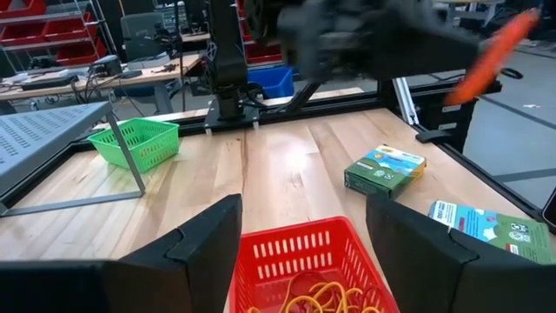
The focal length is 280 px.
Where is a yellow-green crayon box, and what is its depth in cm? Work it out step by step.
Location: (383, 173)
Endpoints: (354, 163), (412, 181)
Apparent size = √((412 − 354)² + (181 − 163)²) = 61 px
Physical size ≈ 8.1 cm
Depth = focal length × physical size / apparent size = 280 × 8.1 / 61 = 37.2 cm
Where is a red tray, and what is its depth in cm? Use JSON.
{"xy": [317, 246], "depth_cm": 27.7}
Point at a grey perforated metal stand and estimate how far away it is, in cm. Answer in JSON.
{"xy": [37, 133], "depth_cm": 29.3}
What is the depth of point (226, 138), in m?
0.610
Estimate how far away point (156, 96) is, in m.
2.114
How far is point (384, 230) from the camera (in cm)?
9.1
